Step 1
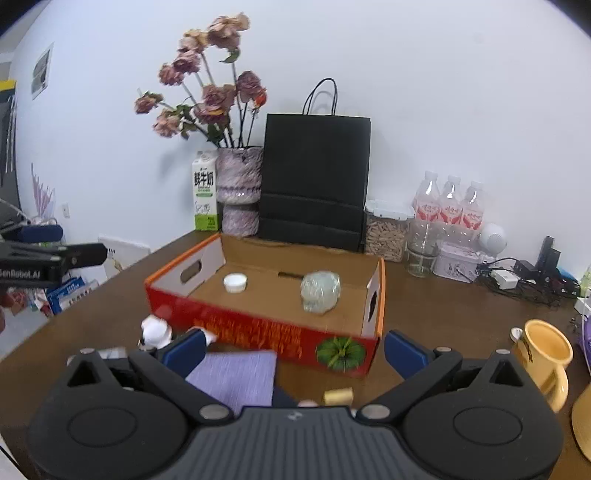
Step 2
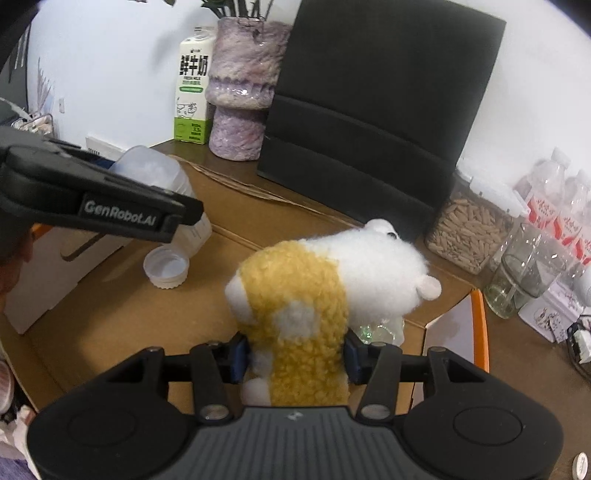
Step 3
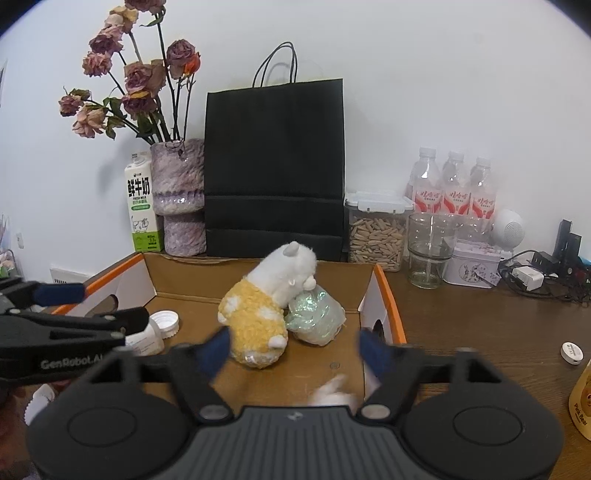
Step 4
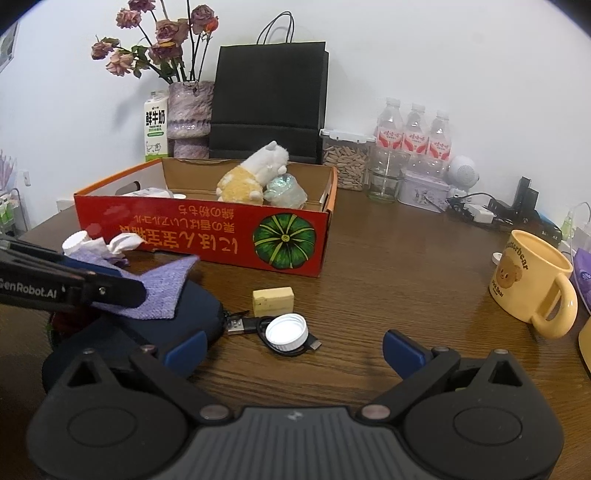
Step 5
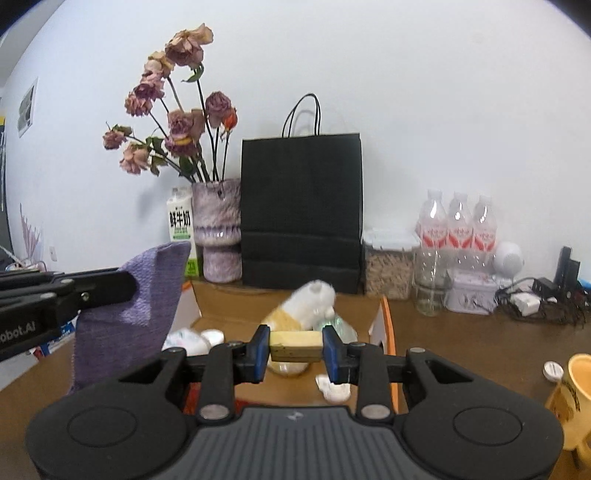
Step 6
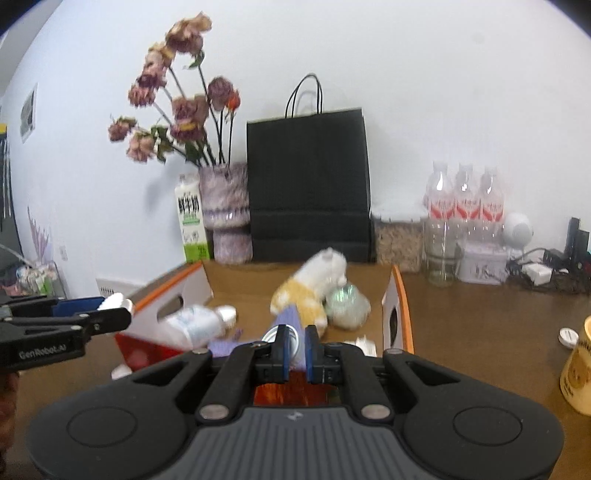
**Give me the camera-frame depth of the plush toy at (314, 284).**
Somewhere near 358 millimetres.

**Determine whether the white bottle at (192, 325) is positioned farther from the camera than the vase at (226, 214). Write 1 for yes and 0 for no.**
0

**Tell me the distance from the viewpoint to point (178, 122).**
Looks like 454 millimetres.

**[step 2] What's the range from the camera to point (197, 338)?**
195 millimetres, roughly.

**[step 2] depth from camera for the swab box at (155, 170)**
152 millimetres or so.

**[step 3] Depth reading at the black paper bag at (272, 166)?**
The depth is 437 millimetres.

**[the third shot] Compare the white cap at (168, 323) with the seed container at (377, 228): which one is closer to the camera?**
The white cap is nearer the lens.

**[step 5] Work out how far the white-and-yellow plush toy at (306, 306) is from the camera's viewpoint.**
About 356 millimetres from the camera.

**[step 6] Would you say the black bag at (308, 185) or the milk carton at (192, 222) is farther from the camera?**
My answer is the milk carton.

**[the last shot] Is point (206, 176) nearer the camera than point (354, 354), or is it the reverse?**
Point (354, 354) is in front.

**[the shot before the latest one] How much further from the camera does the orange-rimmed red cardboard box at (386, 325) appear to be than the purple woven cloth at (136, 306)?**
169 millimetres.

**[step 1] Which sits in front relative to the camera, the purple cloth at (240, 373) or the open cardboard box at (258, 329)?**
the purple cloth

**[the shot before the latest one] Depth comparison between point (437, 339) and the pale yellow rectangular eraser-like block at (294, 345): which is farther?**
Point (437, 339) is deeper.

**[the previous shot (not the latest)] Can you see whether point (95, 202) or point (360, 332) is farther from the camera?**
Point (95, 202) is farther.

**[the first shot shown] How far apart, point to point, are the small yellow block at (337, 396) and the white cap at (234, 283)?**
Just about 286 millimetres.

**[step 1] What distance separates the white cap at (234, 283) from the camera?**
Close to 482 millimetres.

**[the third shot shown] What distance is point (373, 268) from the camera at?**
Somewhere near 317 millimetres.

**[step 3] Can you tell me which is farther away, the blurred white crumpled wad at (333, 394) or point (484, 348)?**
Point (484, 348) sits farther back.

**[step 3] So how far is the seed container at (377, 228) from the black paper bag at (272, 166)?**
Roughly 202 millimetres.

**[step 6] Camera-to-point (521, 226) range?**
Depth: 443 millimetres.

